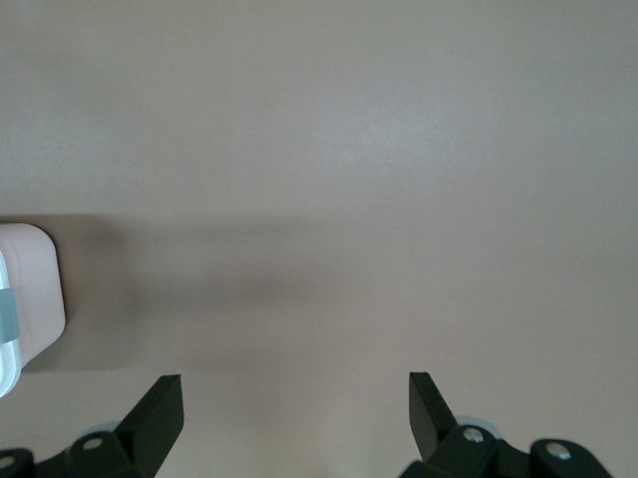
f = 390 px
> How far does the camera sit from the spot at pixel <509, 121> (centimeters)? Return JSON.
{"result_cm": 55.8}
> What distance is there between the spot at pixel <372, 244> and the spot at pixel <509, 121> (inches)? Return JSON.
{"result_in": 10.6}
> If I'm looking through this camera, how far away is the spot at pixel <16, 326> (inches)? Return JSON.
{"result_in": 18.6}
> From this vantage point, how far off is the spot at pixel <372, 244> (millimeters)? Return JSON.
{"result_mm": 591}
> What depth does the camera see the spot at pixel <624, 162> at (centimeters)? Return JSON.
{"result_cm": 56.6}
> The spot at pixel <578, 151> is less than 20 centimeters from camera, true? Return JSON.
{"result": false}
